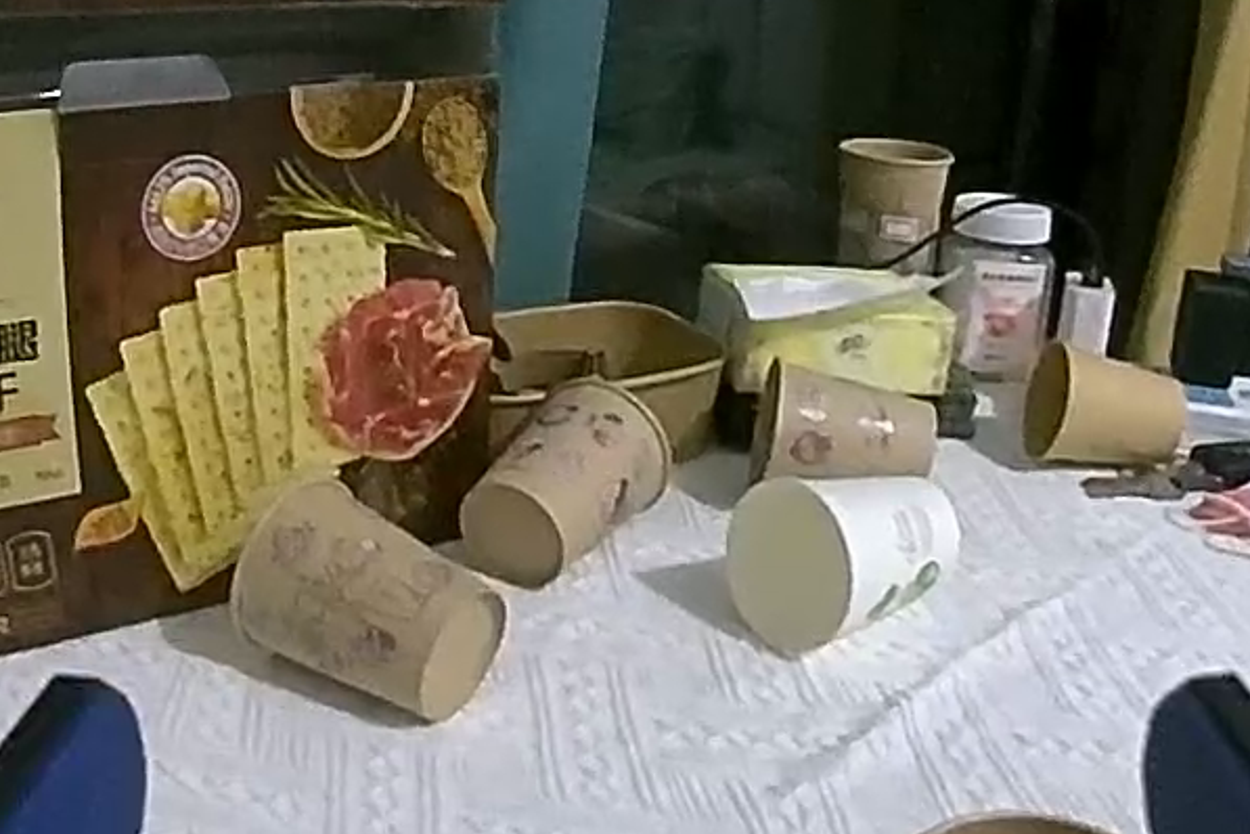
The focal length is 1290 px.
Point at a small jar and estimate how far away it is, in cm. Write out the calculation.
Location: (995, 244)
Edges: (1000, 200), (1000, 378)
Size in the image = 378 − 200 = 178 px
True size ≈ 11.6 cm
Distance = focal length × true size / size in the image = 1290 × 11.6 / 178 = 84.1 cm
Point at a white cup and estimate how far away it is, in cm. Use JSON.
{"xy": [821, 564], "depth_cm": 50.0}
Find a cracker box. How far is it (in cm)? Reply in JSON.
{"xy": [65, 271], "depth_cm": 43.8}
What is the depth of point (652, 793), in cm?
42.6
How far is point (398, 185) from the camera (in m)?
0.525
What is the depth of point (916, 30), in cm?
138.2
